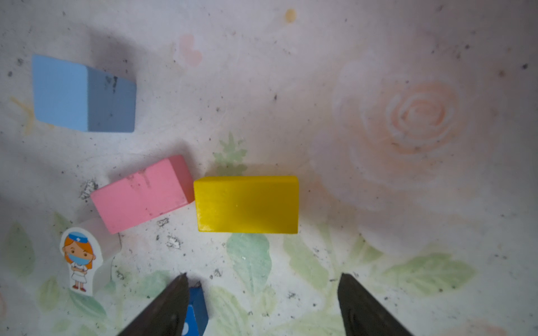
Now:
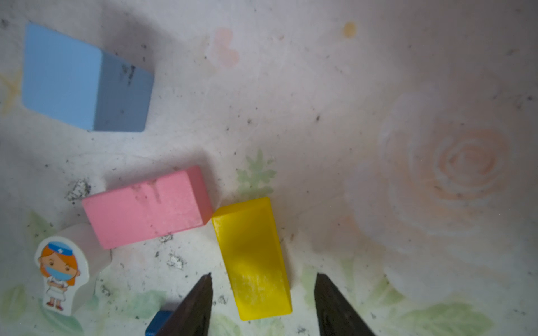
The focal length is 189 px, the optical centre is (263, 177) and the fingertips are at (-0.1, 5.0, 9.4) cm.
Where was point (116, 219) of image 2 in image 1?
[118, 206]
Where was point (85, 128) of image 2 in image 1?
[83, 129]
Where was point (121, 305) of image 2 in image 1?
[134, 287]
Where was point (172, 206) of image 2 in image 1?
[160, 190]
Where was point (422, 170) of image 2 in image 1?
[377, 129]
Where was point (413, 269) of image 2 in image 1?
[386, 225]
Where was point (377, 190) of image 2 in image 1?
[339, 154]
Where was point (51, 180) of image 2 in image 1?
[67, 184]
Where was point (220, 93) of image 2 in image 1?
[190, 89]
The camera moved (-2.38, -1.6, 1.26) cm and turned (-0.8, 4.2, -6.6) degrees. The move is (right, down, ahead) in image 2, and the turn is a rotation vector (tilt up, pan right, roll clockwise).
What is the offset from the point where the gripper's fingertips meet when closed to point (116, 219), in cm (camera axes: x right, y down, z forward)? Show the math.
Same point in image 1: (118, 206)
Lens distortion: small
Corrected for the turn = (118, 206) rotated by (0.8, -4.2, 6.6) degrees = (92, 186)
Shift in y = 186 − 219 = -33 px
Pixels from centre = 186 − 177 = 9 px
Depth = (focal length × move down − pixels from centre × move ahead) ÷ shift = (189 × (-1.6) − 9 × 1.26) ÷ (-33) = (-302.4 − 11.34) ÷ (-33) = -313.74 ÷ (-33) = 9.5 cm
Right of the camera = (x − centre x) × depth ÷ focal length = (116 − 263) × 9.5 ÷ 189 = -7.4 cm
Down from the camera = (y − centre y) × depth ÷ focal length = (219 − 177) × 9.5 ÷ 189 = 2.1 cm
From the fingertips = (right, down, depth) − fingertips = (-7.4, 2.1, 9.5) − (-0.1, 5.0, 9.4) = (-7.3, -2.9, 0.1) cm
Between the fingers? no
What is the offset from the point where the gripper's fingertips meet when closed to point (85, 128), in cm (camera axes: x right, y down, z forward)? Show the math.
Same point in image 1: (83, 129)
Lens distortion: small
Corrected for the turn = (83, 129) rotated by (0.8, -4.2, 6.6) degrees = (61, 99)
Shift in y = 99 − 128 = -29 px
Pixels from centre = 99 − 177 = -78 px
Depth = (focal length × move down − pixels from centre × move ahead) ÷ shift = (189 × (-1.6) − (-78) × 1.26) ÷ (-29) = (-302.4 − (-98.28)) ÷ (-29) = -204.12 ÷ (-29) = 7.0 cm
Right of the camera = (x − centre x) × depth ÷ focal length = (85 − 263) × 7.0 ÷ 189 = -6.6 cm
Down from the camera = (y − centre y) × depth ÷ focal length = (128 − 177) × 7.0 ÷ 189 = -1.8 cm
From the fingertips = (right, down, depth) − fingertips = (-6.6, -1.8, 7.0) − (-0.1, 5.0, 9.4) = (-6.5, -6.8, -2.4) cm
Between the fingers? no
